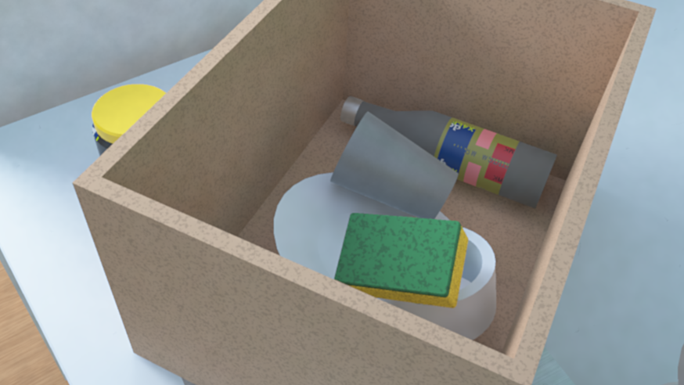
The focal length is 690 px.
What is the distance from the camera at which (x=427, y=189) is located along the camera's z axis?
0.628 m

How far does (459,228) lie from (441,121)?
0.254 m

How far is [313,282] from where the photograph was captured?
39.7cm

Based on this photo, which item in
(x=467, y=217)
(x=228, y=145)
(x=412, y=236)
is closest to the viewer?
(x=412, y=236)

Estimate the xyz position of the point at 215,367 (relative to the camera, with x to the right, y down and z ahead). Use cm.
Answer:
(-9.8, 13.6, 53.8)

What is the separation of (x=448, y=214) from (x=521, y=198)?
0.076 metres

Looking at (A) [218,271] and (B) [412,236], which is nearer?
(A) [218,271]

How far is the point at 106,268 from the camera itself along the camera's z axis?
50.5 cm

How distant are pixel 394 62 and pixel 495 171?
0.166 metres

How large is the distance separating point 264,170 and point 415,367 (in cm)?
33.8

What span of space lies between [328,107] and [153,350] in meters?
0.348

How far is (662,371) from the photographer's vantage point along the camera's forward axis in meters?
0.616

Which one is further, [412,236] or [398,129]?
[398,129]

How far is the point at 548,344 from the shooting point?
2.060ft

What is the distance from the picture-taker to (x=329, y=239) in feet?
2.067

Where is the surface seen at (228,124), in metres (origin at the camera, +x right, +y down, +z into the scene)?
(-0.095, -0.057, 0.580)

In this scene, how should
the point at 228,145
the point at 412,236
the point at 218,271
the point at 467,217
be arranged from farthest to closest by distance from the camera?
the point at 467,217 > the point at 228,145 > the point at 412,236 > the point at 218,271

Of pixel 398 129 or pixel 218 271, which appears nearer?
pixel 218 271

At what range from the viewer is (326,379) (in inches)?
18.24

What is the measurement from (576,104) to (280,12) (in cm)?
31.1

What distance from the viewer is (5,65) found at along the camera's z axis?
0.771 meters

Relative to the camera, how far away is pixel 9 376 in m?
1.218

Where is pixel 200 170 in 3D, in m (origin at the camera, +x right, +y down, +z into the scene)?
(-0.115, -0.018, 0.564)
